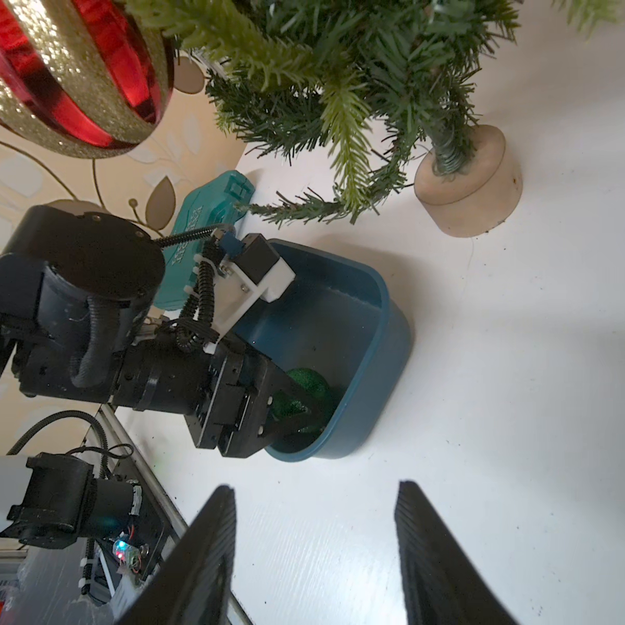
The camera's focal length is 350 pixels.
Report the horizontal and vertical correction that brings the gripper in line with the red-and-gold striped ornament.
Shift it 8.4 cm left and 10.3 cm up.

How far is the red-and-gold striped ornament beyond where the jaws currently end, along the gripper axis?
The red-and-gold striped ornament: 7.6 cm.

